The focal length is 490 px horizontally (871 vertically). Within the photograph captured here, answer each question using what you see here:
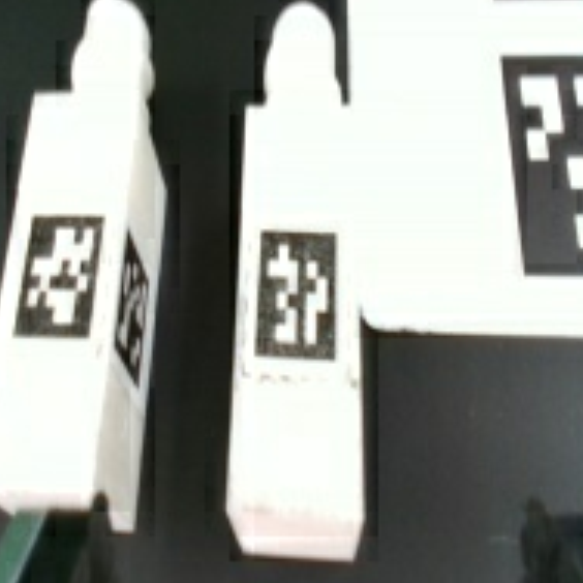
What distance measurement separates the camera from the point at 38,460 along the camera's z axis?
0.114 metres

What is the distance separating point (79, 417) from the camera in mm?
115

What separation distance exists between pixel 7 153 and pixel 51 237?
0.060m

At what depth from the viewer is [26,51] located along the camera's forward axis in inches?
7.15

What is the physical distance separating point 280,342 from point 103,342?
0.044m

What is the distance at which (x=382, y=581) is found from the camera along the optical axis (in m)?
0.133

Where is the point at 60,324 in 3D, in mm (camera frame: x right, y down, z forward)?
(-58, 5, 122)

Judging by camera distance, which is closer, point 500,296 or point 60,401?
point 60,401

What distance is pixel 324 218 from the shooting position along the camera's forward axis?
0.126 m

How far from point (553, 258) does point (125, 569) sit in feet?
0.451

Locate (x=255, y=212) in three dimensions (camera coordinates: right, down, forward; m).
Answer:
(-0.009, -0.012, 0.127)

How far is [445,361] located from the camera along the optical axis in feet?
0.484

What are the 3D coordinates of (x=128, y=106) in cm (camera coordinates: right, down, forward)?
(-4.5, -2.9, 13.6)

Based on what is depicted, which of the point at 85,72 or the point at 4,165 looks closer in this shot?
the point at 85,72

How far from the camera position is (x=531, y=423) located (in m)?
0.142

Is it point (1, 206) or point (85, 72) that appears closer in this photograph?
point (85, 72)

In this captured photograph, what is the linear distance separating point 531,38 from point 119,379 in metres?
0.151

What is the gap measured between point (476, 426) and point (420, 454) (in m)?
0.017

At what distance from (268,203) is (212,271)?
0.120ft

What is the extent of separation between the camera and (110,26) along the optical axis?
15.0cm

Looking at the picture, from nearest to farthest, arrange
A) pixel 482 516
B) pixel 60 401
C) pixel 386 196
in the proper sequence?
pixel 60 401 < pixel 482 516 < pixel 386 196

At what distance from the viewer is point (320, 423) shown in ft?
0.369

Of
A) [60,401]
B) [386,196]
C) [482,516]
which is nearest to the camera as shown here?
[60,401]
